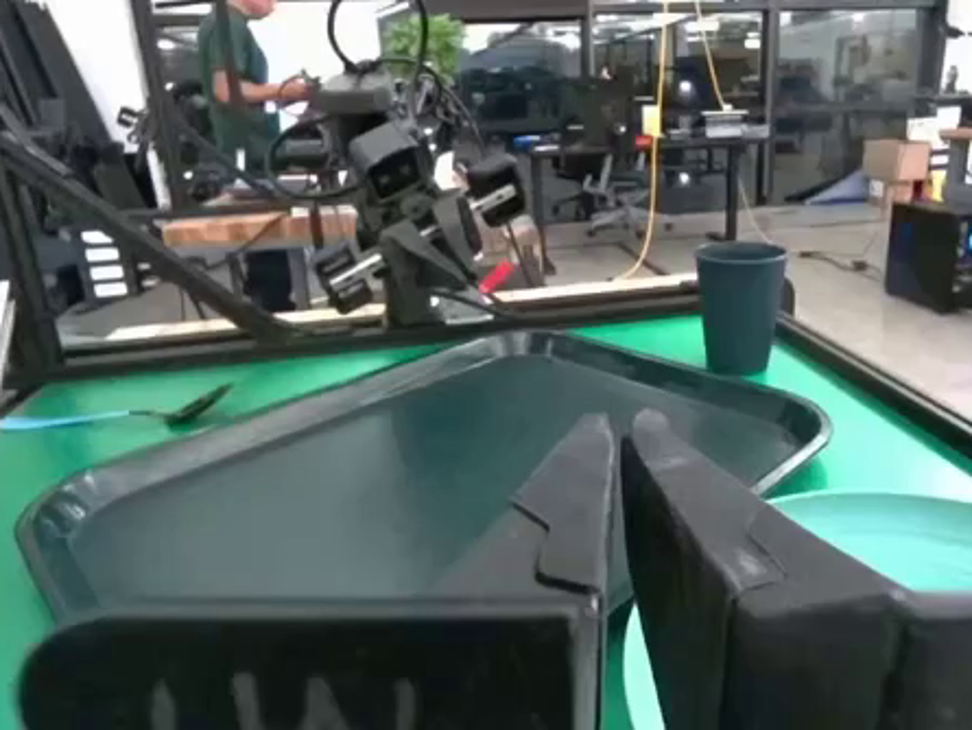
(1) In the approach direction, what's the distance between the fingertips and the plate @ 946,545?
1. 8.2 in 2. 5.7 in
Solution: 1
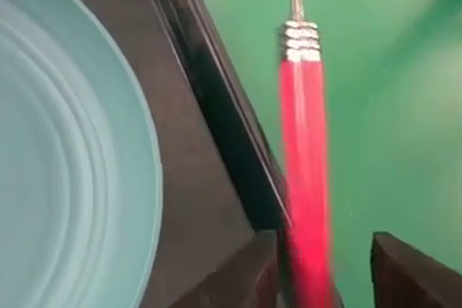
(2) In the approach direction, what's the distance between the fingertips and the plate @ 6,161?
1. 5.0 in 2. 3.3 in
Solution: 2
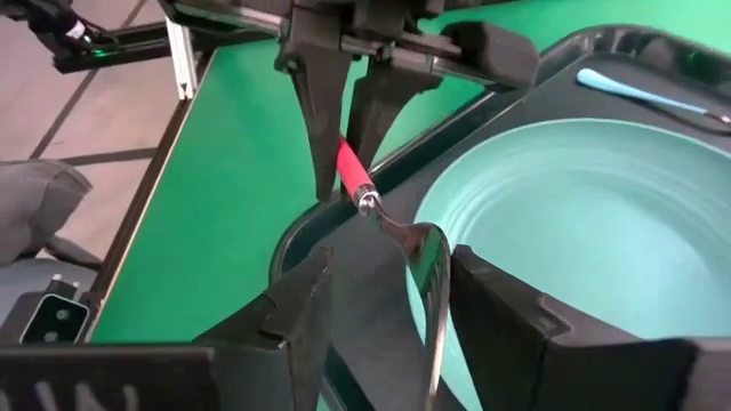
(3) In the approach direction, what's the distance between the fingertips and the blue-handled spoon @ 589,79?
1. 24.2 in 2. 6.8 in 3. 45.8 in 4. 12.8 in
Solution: 4
